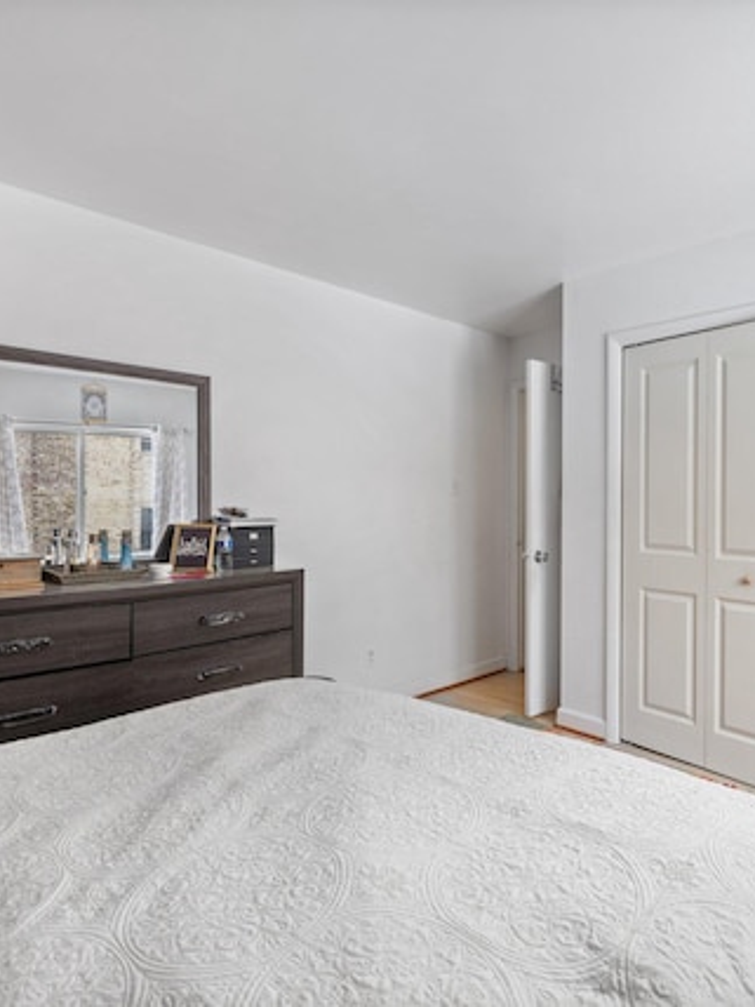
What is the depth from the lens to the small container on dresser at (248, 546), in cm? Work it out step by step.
Edge pixels: (223, 543), (275, 543)
Physical span across the view ≈ 25.1 cm
Apparent span = 275 - 223 = 52 px
Focal length ≈ 630 px
Distance from the camera = focal length × physical span / apparent span = 630 × 25.1 / 52 = 304.1 cm
